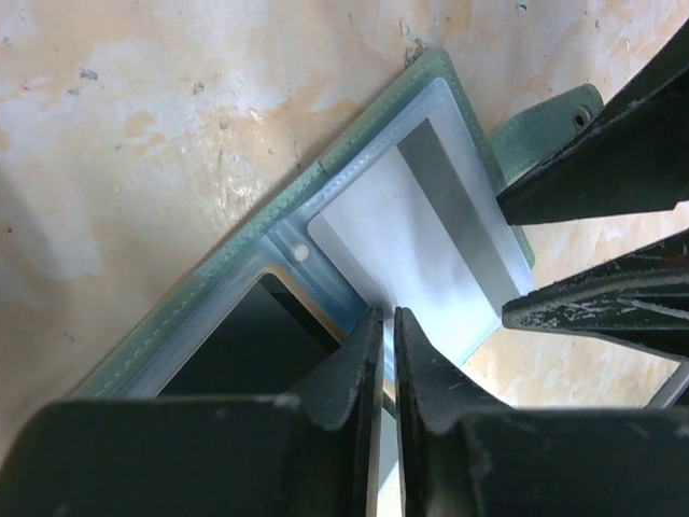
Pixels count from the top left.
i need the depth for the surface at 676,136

around 123 mm

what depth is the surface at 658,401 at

around 325 mm

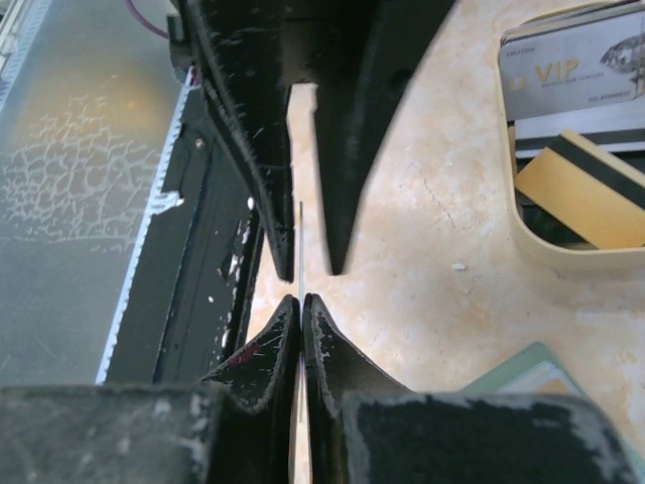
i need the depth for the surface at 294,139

around 417 mm

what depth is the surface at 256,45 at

around 106 mm

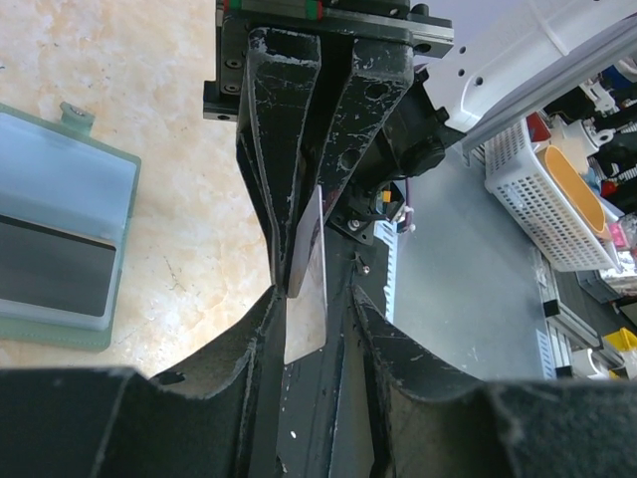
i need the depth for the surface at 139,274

around 316 mm

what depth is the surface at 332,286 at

around 443 mm

